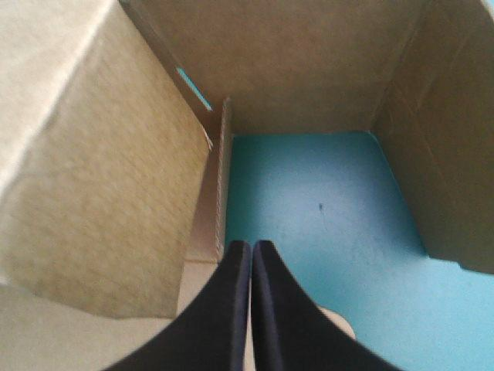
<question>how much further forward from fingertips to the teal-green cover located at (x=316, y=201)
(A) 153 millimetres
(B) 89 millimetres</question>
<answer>A</answer>
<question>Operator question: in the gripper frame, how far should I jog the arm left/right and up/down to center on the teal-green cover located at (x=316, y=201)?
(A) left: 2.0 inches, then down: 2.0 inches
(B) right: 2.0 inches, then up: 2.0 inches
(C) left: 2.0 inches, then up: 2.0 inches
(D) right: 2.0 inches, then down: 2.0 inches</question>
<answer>D</answer>
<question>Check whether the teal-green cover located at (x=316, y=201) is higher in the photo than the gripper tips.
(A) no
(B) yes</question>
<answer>B</answer>
